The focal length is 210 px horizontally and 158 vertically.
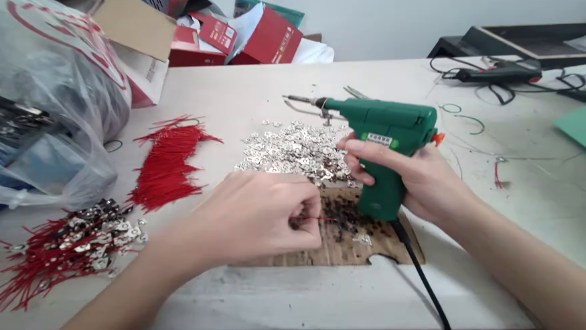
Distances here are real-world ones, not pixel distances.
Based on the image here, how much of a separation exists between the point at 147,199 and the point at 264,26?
37.84 inches

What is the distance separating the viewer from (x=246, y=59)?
1.082 meters

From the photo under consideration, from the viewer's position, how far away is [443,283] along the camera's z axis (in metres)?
0.241

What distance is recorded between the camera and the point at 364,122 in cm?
21.6

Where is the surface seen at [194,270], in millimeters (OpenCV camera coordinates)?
(-70, 97, 160)

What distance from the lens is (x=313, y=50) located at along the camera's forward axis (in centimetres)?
96.1

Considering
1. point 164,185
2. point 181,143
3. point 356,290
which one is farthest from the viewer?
point 181,143

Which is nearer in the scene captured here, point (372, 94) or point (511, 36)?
point (372, 94)

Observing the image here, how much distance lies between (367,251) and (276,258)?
0.099 metres

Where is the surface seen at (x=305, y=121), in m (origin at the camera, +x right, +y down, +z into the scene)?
(0.021, -0.104, 0.373)

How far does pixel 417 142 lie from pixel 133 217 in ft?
1.106

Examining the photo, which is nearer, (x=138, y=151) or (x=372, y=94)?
(x=138, y=151)

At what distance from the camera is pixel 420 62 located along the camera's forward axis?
509 millimetres

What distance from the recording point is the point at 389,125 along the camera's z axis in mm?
201

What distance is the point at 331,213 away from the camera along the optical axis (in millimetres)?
276

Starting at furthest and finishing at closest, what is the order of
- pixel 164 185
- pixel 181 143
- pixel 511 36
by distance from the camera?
pixel 511 36 > pixel 181 143 > pixel 164 185

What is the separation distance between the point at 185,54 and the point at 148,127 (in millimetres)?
561

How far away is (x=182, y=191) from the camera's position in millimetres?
288

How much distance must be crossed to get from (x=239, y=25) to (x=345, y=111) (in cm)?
104.1

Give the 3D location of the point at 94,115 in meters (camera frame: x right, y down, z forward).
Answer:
(-0.207, -0.069, 0.201)

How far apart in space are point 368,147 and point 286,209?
4.00 inches

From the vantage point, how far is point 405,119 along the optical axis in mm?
190

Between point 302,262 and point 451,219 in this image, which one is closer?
point 451,219
